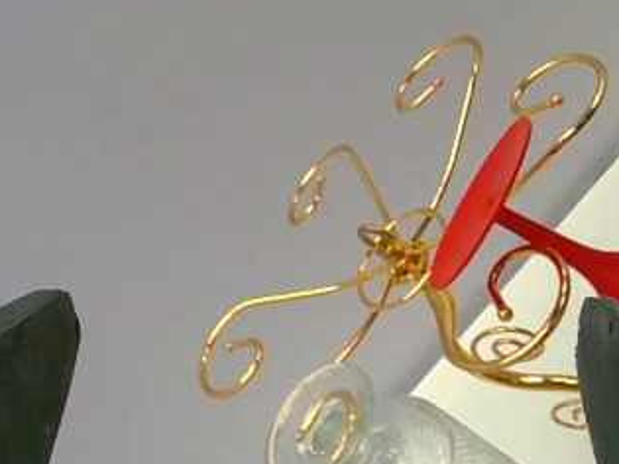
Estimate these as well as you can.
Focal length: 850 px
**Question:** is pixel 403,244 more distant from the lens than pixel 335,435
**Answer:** yes

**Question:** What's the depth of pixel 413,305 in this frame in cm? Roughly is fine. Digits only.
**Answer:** 81

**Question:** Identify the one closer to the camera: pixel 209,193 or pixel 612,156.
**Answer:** pixel 209,193

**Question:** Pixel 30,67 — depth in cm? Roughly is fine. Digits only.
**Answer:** 61

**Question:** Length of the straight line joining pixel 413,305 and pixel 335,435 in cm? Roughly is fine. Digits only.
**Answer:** 48

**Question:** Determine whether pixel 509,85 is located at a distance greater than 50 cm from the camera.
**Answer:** yes

